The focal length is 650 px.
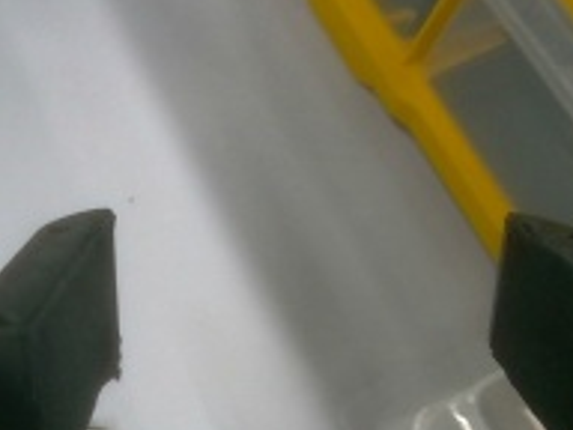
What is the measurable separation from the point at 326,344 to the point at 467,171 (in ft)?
0.307

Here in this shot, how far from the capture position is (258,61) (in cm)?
30.2

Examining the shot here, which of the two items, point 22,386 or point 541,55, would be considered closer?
point 22,386

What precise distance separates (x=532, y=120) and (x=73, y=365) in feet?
0.709

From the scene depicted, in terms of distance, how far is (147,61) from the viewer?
28.9cm

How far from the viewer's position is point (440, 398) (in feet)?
0.859

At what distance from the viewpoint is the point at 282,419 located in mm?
245

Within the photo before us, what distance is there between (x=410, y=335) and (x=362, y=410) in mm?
37

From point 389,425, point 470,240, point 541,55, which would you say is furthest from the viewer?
point 470,240

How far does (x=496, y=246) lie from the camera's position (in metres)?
0.275

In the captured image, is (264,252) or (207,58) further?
(207,58)

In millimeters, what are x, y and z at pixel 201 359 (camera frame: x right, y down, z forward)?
(-33, 55, 246)

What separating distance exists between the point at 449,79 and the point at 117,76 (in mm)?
143

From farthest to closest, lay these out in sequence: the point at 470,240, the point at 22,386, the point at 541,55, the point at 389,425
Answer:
the point at 470,240, the point at 389,425, the point at 541,55, the point at 22,386

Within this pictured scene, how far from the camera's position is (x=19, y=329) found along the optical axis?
0.066m

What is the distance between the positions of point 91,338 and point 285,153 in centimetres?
20.8

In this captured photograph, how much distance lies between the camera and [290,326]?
0.259m

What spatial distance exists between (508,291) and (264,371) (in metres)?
0.161

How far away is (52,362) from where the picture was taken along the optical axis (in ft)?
0.237

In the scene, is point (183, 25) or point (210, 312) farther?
point (183, 25)

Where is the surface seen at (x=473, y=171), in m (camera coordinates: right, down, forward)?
(0.078, -0.018, 0.278)

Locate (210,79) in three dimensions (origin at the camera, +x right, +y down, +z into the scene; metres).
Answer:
(-0.035, -0.062, 0.293)

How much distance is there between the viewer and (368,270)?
275 mm
